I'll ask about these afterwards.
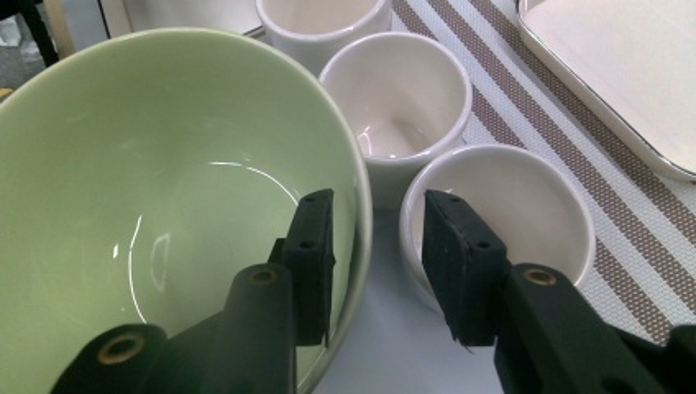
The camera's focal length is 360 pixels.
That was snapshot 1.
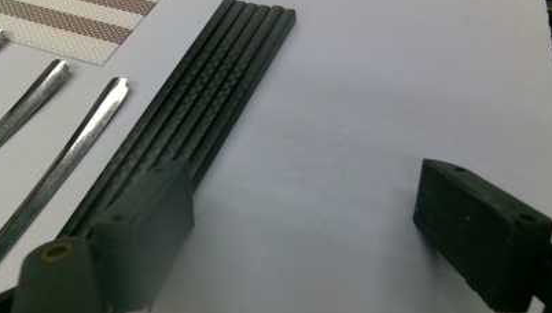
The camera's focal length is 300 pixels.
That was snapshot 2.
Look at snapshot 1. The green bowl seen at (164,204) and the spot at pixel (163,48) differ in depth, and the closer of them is the spot at pixel (163,48).
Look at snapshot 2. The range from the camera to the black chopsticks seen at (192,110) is 11.9 cm.
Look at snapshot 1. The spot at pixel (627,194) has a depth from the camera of 18.2 cm.
